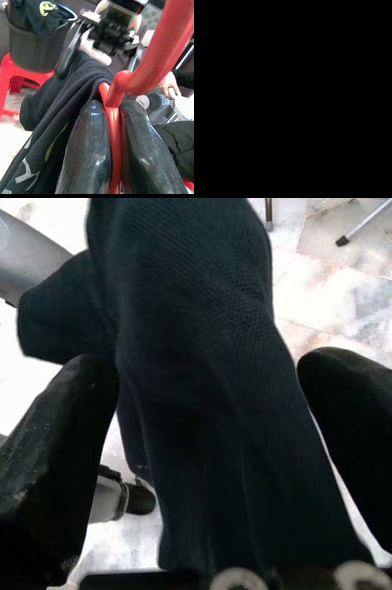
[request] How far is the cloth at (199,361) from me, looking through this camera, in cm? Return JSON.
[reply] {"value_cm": 8.1}
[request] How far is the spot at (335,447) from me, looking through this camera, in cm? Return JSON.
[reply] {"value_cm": 8.8}
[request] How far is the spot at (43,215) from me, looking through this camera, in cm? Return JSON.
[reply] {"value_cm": 110.6}
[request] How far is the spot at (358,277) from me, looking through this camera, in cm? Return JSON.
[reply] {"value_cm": 99.9}
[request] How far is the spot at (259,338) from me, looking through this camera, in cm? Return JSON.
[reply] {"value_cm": 7.4}
